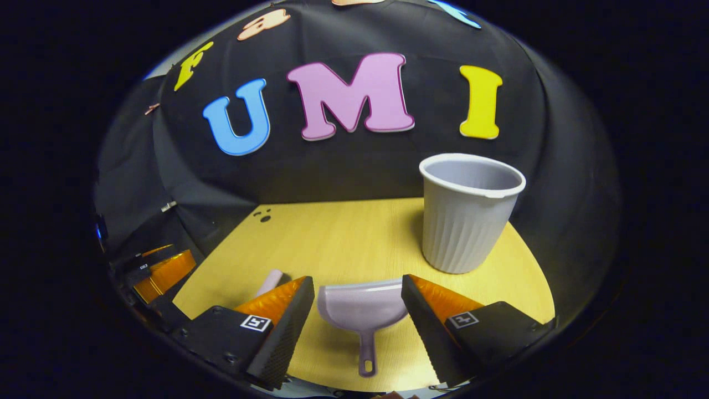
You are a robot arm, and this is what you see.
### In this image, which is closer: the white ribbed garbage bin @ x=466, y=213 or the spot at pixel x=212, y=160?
It looks like the white ribbed garbage bin @ x=466, y=213 is nearer.

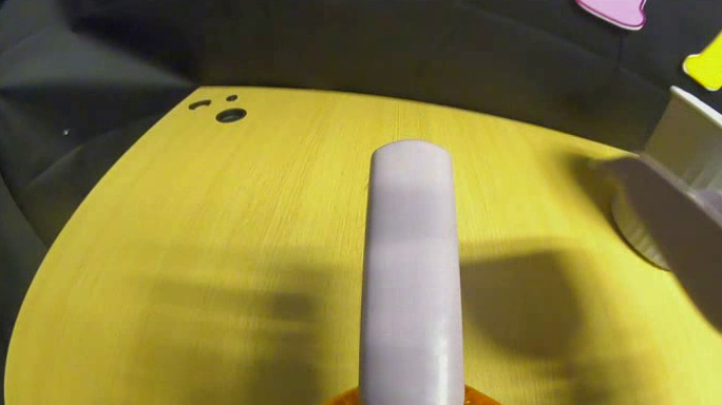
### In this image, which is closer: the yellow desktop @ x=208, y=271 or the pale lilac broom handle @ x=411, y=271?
It looks like the pale lilac broom handle is nearer.

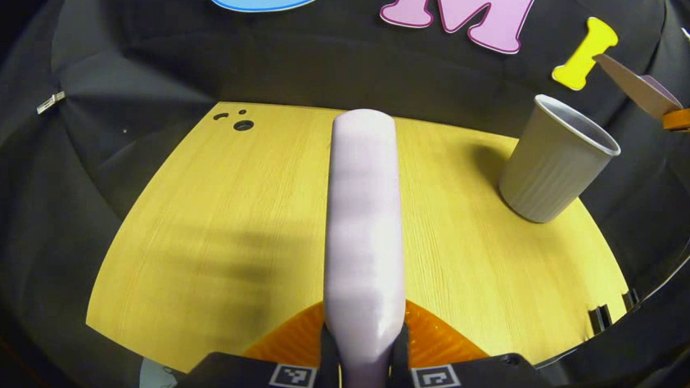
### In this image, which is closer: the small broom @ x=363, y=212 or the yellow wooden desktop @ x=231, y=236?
It looks like the small broom is nearer.

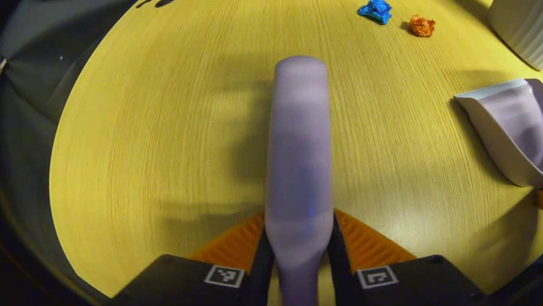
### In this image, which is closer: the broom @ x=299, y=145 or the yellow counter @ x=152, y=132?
It looks like the broom is nearer.

